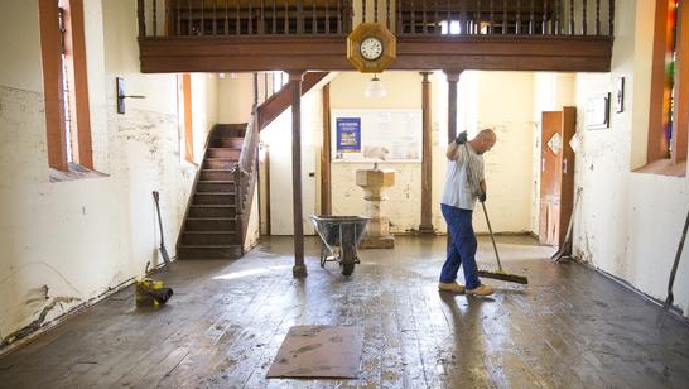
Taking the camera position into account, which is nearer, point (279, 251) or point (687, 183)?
point (687, 183)

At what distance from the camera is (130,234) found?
6.59 m

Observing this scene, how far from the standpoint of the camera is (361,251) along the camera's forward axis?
330 inches

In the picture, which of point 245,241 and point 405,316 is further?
point 245,241

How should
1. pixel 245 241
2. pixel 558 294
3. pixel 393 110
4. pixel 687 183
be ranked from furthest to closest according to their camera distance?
1. pixel 393 110
2. pixel 245 241
3. pixel 558 294
4. pixel 687 183

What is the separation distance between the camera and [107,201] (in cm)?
606

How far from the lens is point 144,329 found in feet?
16.0

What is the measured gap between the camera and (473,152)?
18.6 ft

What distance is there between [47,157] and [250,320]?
230 cm

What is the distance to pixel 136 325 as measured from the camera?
196 inches

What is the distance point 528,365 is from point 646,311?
6.52 ft

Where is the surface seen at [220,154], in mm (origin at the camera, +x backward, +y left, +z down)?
(-9442, 2105, -678)

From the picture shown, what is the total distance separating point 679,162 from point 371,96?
4.90 metres

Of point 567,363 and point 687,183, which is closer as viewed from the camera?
point 567,363

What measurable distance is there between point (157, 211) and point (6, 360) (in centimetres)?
324

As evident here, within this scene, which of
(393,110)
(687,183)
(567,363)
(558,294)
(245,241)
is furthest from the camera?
(393,110)

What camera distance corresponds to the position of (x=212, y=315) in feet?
17.2

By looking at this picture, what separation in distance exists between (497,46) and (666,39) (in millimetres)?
1831

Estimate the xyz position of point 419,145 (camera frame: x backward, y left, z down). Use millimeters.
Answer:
(-9942, -1367, -883)

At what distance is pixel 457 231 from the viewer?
562 centimetres

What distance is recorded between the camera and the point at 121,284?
6.33 metres

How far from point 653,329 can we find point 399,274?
115 inches

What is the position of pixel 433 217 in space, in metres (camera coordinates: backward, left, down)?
(-10.03, -1.63, 0.43)
